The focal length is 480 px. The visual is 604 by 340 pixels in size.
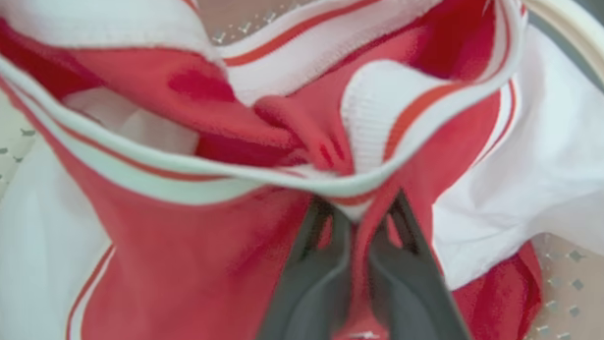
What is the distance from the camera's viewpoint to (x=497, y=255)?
0.21m

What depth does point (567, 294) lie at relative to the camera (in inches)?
8.48

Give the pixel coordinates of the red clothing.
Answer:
[183,283]

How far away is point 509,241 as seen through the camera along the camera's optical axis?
202 millimetres

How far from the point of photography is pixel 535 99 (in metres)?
0.17

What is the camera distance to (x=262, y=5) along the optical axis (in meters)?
0.21

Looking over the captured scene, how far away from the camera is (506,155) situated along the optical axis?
172mm

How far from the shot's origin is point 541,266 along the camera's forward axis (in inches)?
9.05

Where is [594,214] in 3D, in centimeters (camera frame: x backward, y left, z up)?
(-17.2, -11.0, -1.7)

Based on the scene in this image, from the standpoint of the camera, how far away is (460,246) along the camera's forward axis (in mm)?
199

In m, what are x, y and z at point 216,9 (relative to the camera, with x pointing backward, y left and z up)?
(-0.197, 0.035, 0.066)
